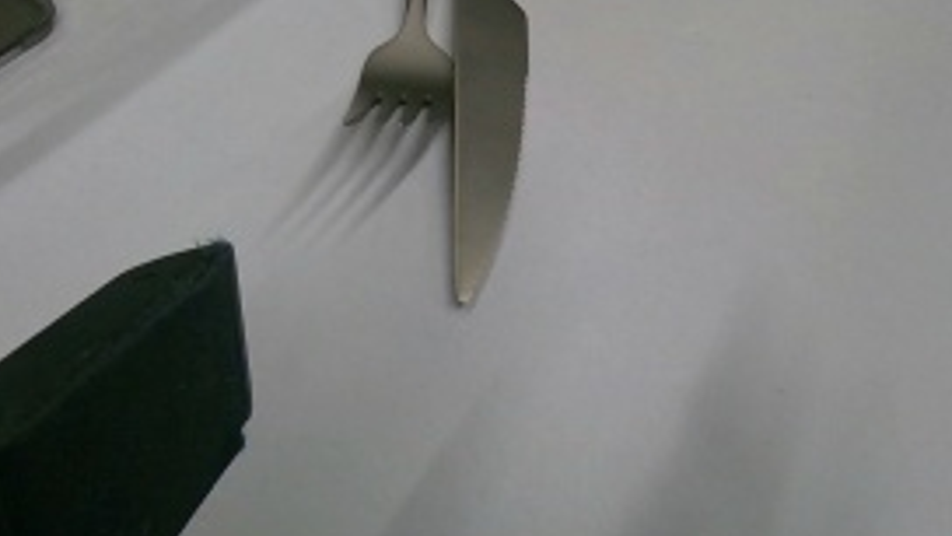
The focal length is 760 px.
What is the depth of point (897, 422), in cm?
14.9
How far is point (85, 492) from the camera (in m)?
0.063
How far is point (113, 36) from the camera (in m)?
0.191
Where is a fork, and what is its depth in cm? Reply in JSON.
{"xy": [404, 85], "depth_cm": 18.8}
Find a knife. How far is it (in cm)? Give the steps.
Position in the image: (491, 47)
Edges: (458, 52), (528, 52)
Span in the image = 528 - 458 = 70 px
Physical span ≈ 1.8 cm
Distance from the camera = focal length × physical span / span in the image = 760 × 1.8 / 70 = 19.5 cm
